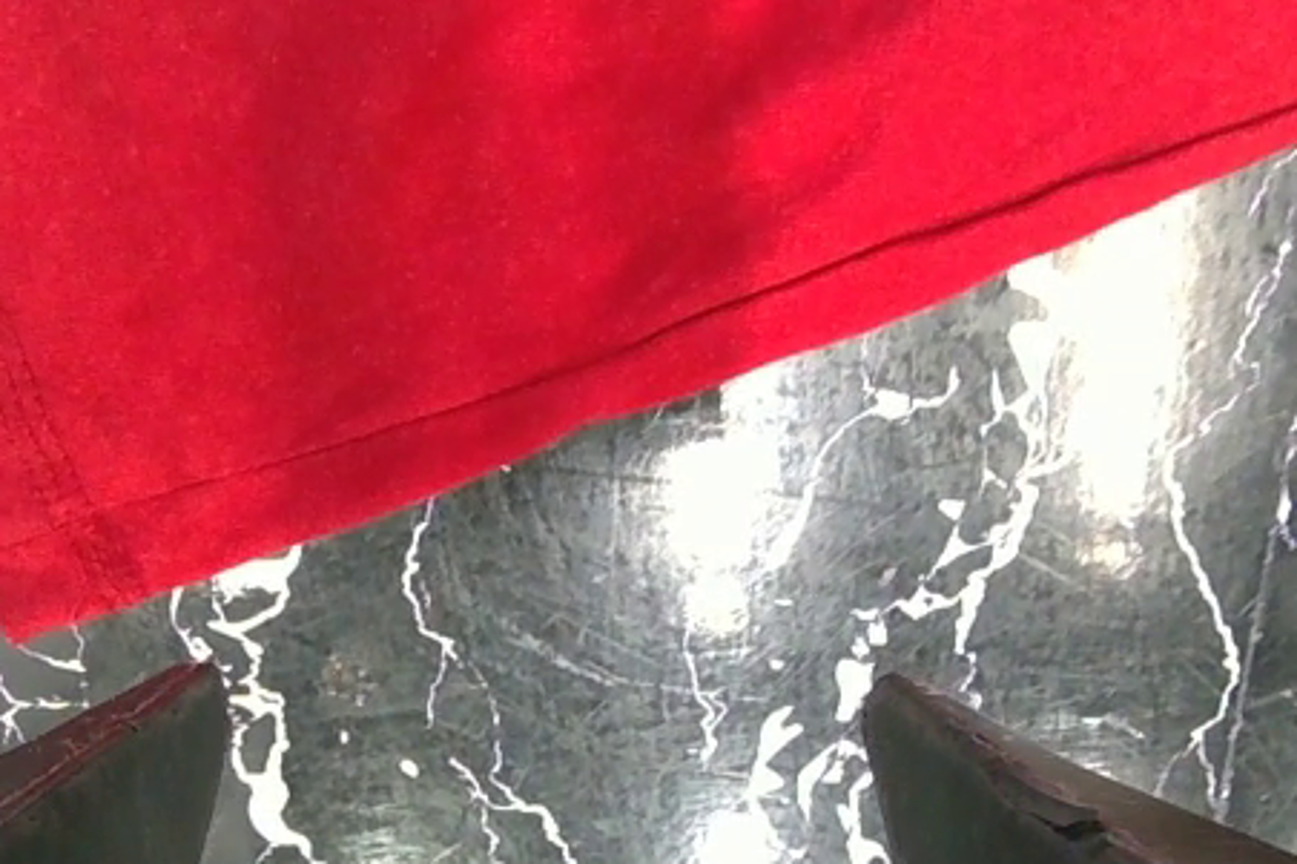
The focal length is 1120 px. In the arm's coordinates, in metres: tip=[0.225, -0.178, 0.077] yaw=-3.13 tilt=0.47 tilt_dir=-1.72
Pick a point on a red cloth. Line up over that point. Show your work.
Red cloth: at (228, 199)
Spot straight below the gripper: (522, 515)
Gap right in the image ≈ -0.047 m
Gap up in the image ≈ 0.058 m
Image right, in the arm's axes = (cos(yaw), sin(yaw)) = (cos(-3.13), sin(-3.13)) = (-1.000, -0.012)
Image up, in the arm's axes = (-sin(yaw), cos(yaw)) = (0.012, -1.000)
Move = gap right · image right + gap up · image up = -0.047 · (-1.000, -0.012) + 0.058 · (0.012, -1.000) = (0.048, -0.057) m
New position = tip + move = (0.225, -0.178) + (0.048, -0.057) = (0.273, -0.235) m
Distance to move = √(0.048² + (-0.057)²) = 0.075 m
Already lined up (within 0.02 m)? 0.075 ≥ 0.02, so no
